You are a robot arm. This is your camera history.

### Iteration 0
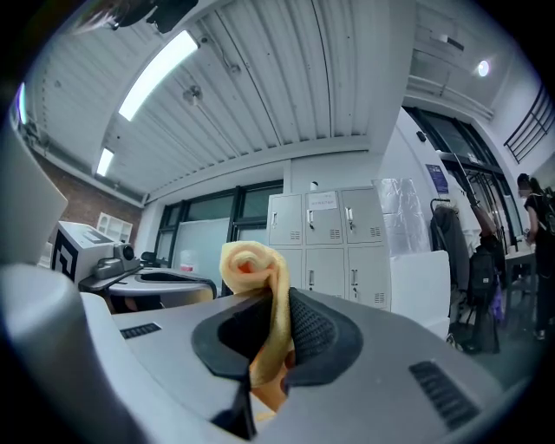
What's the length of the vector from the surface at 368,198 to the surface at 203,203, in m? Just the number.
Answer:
3.02
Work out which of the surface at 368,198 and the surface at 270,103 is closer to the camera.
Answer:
surface at 368,198
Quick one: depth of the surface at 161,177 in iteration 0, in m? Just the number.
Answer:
2.42
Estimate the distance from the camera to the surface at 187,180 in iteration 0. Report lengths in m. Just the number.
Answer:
2.45

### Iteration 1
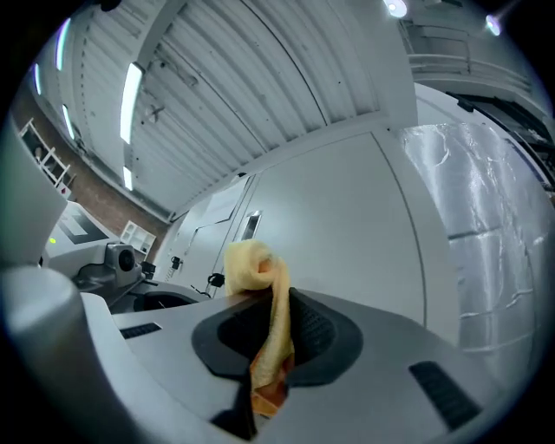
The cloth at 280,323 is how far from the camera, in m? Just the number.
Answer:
0.09
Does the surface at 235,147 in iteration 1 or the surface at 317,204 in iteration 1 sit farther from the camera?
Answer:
surface at 235,147 in iteration 1
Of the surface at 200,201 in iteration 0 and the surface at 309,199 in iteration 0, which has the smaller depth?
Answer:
surface at 309,199 in iteration 0
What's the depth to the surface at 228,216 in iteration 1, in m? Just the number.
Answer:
0.31
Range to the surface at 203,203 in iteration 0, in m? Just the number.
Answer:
2.70
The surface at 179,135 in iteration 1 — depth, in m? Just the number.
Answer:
1.33
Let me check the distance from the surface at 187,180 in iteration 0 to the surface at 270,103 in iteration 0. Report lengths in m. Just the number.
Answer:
2.35
